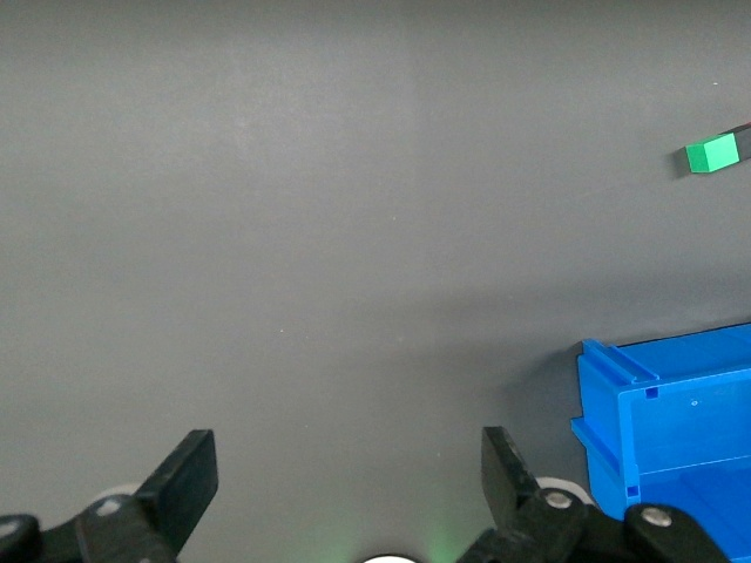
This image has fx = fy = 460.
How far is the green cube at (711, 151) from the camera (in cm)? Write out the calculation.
Real size ≈ 3.8 cm
Edge pixels: (707, 139), (717, 169)
Size in the image = √((717 - 707)² + (169 - 139)²) = 32 px
Depth = focal length × real size / size in the image = 460 × 3.8 / 32 = 54.6 cm
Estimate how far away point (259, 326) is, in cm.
60.9
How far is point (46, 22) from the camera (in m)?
0.528
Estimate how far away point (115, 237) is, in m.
0.583
